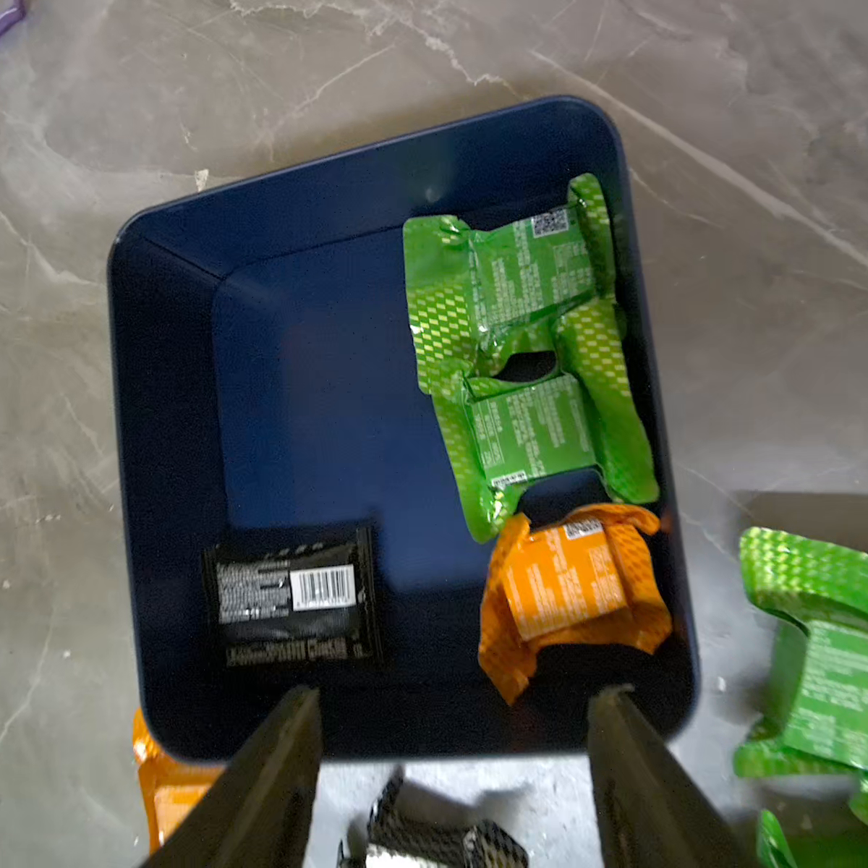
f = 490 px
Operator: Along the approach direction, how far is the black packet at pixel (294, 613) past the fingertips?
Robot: Approximately 3.4 inches.
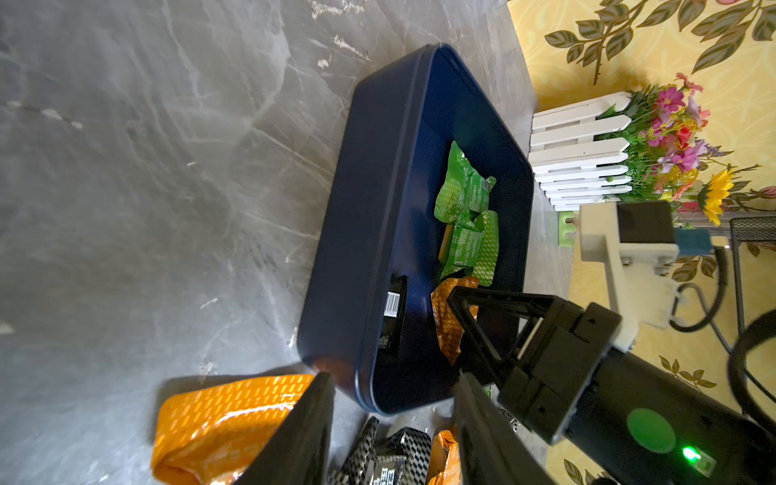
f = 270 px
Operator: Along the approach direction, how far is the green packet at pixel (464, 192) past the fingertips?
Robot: Approximately 7.3 inches.
